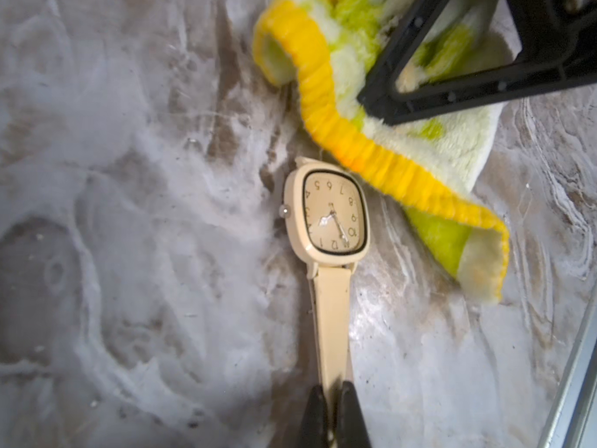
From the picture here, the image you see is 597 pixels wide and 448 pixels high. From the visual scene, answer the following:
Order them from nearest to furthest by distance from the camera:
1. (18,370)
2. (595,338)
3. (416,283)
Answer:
(18,370)
(416,283)
(595,338)

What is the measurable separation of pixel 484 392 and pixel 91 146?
16.8cm

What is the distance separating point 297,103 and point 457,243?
8.2 centimetres

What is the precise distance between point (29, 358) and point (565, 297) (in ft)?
0.719

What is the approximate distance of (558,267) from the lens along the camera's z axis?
5.69 inches

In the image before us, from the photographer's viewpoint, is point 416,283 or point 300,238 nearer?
point 300,238

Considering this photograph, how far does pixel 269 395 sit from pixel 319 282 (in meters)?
0.037

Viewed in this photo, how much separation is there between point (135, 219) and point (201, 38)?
0.066 metres

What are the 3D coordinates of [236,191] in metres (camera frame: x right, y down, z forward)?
(-0.021, -0.010, 0.104)

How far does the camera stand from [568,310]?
14.0 centimetres

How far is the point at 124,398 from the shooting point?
0.273ft

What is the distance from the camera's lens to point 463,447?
10.7cm

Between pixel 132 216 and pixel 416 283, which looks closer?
pixel 132 216

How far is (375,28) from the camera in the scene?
0.112 meters

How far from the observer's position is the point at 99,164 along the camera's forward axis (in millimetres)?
94

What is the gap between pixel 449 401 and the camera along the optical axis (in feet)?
0.360

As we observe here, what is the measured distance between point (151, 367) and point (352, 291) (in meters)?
0.067

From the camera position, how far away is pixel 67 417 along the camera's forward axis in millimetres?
79

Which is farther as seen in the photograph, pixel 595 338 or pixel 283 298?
pixel 595 338

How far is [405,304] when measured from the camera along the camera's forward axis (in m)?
0.113

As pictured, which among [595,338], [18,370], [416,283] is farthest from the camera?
[595,338]

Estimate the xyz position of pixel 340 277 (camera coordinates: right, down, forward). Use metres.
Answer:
(0.015, 0.017, 0.096)

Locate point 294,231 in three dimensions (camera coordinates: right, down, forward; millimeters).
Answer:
(-1, 3, 93)
